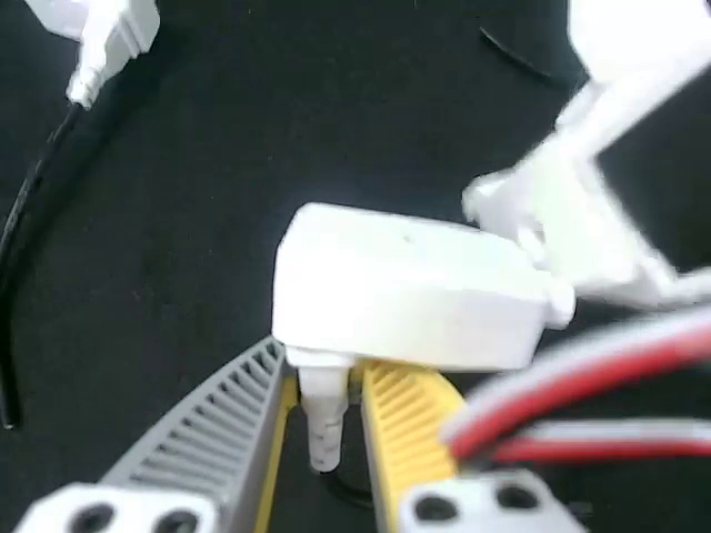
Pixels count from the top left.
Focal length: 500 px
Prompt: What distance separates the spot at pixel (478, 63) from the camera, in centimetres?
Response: It's roughly 25.6 centimetres from the lens.

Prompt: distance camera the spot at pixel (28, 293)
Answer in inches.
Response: Somewhere near 7.6 inches.

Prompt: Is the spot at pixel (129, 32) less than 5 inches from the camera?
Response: No

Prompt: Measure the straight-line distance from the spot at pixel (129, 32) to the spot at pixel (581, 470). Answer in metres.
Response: Around 0.249 metres.

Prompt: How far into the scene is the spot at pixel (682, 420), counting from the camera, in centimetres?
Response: Approximately 20.9 centimetres.

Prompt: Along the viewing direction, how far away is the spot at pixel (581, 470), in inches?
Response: Approximately 7.7 inches.

